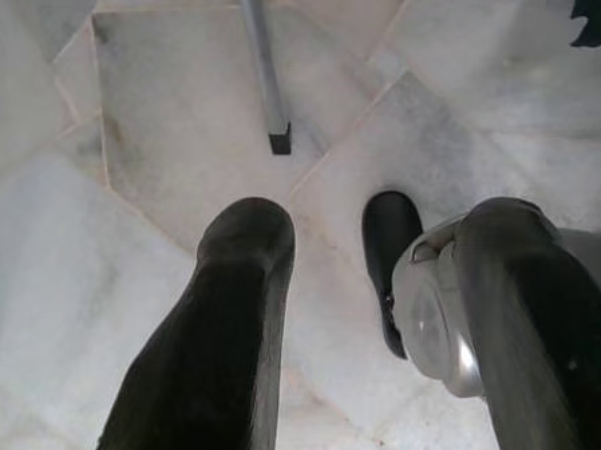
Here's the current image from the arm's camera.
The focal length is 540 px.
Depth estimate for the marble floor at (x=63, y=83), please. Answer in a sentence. That's 635 mm.
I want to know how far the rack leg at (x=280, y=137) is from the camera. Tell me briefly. Maybe 593 mm.
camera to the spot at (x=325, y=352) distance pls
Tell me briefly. Roughly 628 mm from the viewpoint.
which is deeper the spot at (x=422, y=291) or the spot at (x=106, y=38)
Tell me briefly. The spot at (x=106, y=38), I'd say.
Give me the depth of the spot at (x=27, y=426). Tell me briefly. About 675 mm.
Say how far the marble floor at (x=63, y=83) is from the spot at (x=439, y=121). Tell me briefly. Just about 435 mm.
